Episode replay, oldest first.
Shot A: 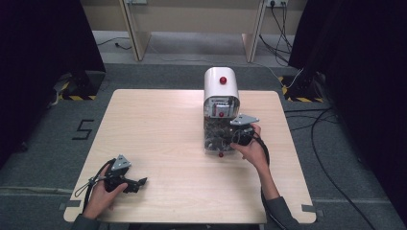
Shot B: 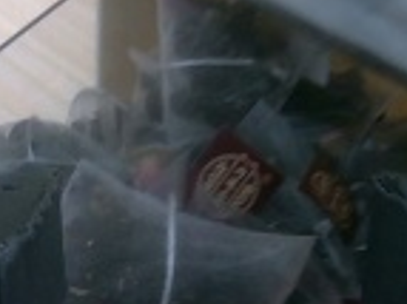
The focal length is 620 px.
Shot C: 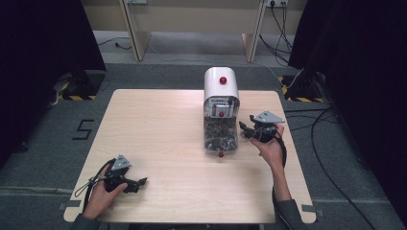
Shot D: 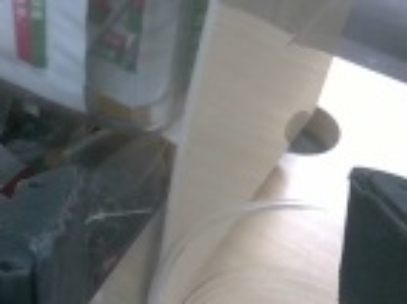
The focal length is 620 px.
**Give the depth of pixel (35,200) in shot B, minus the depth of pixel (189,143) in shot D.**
-5.9 cm.

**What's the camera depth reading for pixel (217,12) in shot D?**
Approximately 12.4 cm.

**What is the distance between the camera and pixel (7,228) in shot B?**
Approximately 7.7 cm.

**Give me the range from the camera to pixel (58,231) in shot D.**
Approximately 8.1 cm.

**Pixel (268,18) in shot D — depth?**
Approximately 16.1 cm.

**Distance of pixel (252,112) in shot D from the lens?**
Approximately 19.2 cm.

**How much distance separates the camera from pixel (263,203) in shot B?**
Approximately 14.4 cm.

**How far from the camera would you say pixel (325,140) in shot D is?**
Approximately 33.0 cm.

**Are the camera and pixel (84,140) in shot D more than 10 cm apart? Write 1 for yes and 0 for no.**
1

